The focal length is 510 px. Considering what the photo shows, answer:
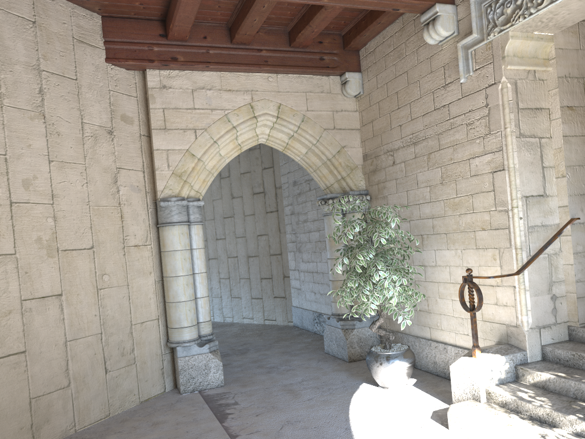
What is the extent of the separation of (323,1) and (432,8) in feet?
2.82

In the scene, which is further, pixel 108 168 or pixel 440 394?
pixel 108 168

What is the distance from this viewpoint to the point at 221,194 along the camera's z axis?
337 inches

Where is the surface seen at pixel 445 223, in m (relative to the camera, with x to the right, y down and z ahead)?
(1.25, -0.16, 4.14)

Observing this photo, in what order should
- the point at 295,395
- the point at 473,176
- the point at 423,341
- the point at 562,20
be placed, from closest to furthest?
the point at 562,20 < the point at 473,176 < the point at 295,395 < the point at 423,341

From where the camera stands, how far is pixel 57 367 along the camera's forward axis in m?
3.68

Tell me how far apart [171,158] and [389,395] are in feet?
9.14

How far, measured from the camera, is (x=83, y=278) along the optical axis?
3946 mm

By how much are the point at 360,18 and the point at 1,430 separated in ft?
14.5

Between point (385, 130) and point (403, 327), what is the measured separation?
203 cm

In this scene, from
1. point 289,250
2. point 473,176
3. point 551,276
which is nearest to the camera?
point 551,276

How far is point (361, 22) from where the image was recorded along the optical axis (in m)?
4.75

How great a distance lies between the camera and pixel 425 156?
4316 millimetres

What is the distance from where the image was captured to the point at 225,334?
743cm

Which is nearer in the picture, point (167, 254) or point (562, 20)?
point (562, 20)

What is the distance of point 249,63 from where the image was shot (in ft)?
15.7

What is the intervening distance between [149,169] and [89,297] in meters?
1.34

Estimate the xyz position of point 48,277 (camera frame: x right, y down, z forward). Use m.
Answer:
(-1.77, 0.25, 3.67)

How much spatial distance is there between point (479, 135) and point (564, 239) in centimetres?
95

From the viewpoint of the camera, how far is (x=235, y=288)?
8.49 metres

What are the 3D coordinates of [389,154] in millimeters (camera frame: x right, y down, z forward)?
(925, -844, 4832)

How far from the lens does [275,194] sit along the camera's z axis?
777 centimetres

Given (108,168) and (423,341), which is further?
(423,341)
